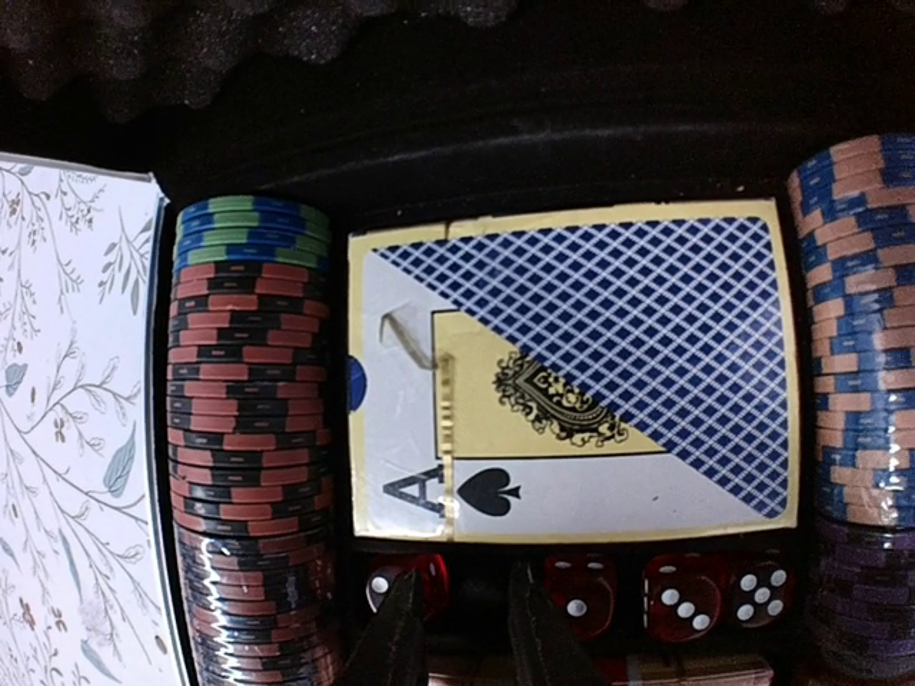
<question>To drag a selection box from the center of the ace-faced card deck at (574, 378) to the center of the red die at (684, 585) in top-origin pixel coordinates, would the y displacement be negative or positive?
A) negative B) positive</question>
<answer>B)</answer>
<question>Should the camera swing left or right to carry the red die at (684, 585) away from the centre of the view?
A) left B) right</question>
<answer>A)</answer>
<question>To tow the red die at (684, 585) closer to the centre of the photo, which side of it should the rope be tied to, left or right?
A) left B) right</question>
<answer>A)</answer>
